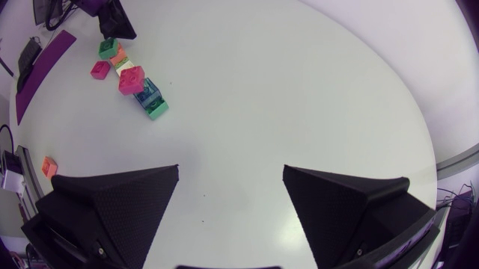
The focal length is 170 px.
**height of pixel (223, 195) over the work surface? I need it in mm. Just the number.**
0

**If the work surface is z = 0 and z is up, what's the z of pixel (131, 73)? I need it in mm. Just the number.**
66

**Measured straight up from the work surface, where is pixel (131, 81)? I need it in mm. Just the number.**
68

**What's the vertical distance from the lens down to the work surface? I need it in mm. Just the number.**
227

